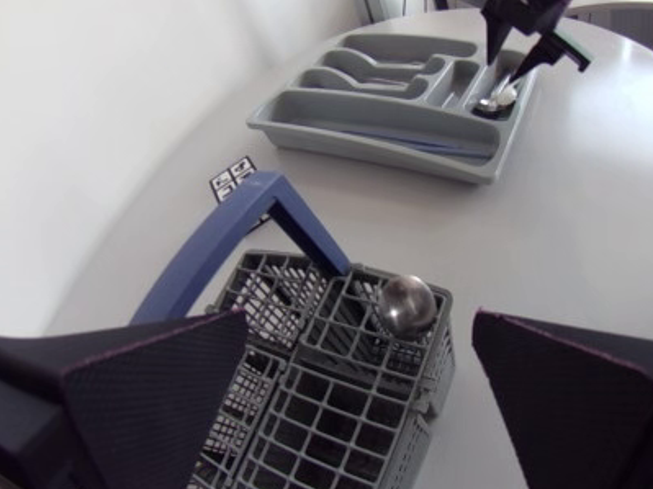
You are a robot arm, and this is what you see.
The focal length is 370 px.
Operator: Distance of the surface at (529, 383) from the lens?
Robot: Around 2.8 in
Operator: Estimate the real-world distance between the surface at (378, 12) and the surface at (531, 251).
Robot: Around 28.2 in
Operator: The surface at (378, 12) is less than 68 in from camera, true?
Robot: Yes
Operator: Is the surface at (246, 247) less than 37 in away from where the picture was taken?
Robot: Yes
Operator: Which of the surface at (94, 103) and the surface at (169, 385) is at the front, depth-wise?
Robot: The surface at (169, 385)
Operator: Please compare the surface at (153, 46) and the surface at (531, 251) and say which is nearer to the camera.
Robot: The surface at (531, 251)
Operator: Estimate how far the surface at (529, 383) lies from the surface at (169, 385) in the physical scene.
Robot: Around 3.0 in
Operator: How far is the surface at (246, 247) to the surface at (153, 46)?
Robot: Around 18.7 in
